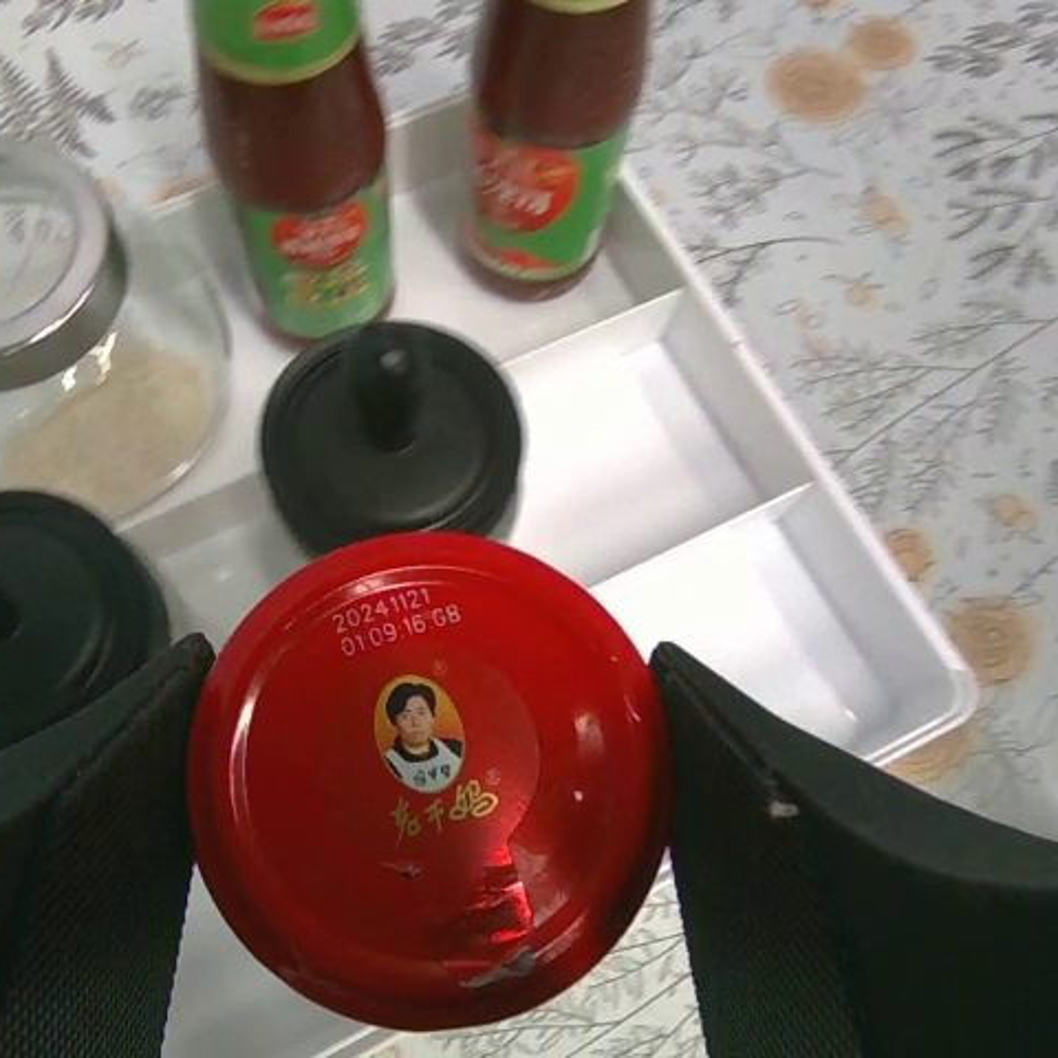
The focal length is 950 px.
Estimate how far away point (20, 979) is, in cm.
7.4
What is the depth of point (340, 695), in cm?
12.5
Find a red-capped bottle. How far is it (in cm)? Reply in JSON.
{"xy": [560, 49], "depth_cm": 24.9}
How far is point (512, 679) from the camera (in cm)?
12.8
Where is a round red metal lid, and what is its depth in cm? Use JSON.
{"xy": [430, 737], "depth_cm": 12.5}
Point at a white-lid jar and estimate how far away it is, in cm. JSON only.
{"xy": [36, 314], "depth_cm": 23.2}
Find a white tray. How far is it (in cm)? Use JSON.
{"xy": [684, 505], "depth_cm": 33.2}
